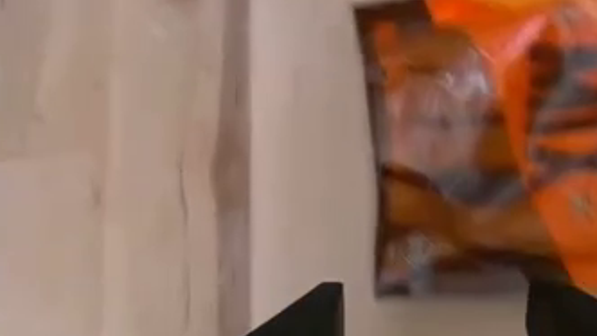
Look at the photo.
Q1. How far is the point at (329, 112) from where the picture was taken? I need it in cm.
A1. ~15.9 centimetres.

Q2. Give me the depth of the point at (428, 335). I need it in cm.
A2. ~13.6 centimetres.

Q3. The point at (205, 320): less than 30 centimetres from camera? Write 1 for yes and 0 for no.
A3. 1

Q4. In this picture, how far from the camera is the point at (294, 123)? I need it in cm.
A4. ~16.2 centimetres.

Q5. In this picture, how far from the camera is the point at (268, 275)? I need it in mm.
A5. ~153 millimetres.

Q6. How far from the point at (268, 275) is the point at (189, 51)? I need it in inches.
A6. ~2.8 inches.

